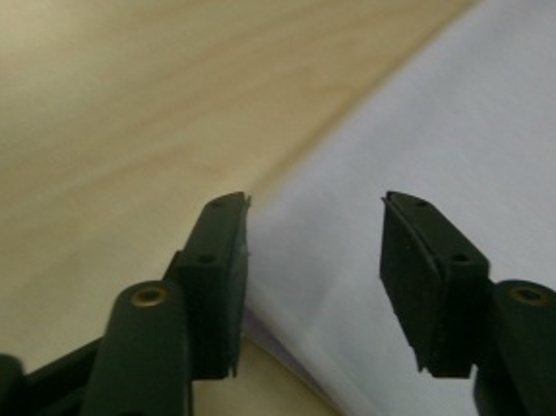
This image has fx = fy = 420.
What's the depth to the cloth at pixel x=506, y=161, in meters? 0.209
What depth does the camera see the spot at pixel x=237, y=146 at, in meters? 0.169
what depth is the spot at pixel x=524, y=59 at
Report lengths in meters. 0.256
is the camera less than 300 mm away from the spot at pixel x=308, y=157 yes
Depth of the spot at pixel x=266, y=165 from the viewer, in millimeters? 167
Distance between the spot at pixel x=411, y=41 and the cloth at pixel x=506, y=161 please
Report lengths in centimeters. 8.5
